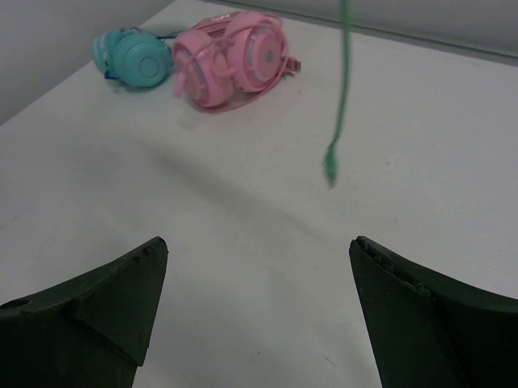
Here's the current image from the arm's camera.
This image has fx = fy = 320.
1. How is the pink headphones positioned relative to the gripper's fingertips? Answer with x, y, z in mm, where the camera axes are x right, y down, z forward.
(-31, -209, 255)
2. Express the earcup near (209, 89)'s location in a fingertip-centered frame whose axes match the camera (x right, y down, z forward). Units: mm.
(-70, -166, 276)
